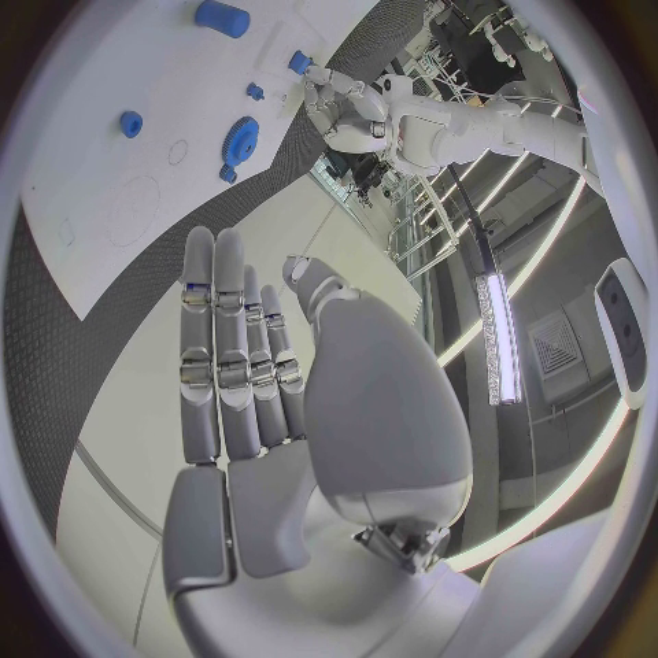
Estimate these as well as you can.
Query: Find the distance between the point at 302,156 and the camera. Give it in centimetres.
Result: The point at 302,156 sits about 49.2 centimetres away.
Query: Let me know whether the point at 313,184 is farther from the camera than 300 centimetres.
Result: no
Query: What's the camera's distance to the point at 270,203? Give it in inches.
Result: Its depth is about 44.6 inches.
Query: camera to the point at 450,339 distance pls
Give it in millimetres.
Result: 2234 millimetres or so.
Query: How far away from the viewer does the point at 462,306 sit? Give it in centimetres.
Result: Maybe 220.6 centimetres.
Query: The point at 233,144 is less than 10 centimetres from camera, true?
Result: no
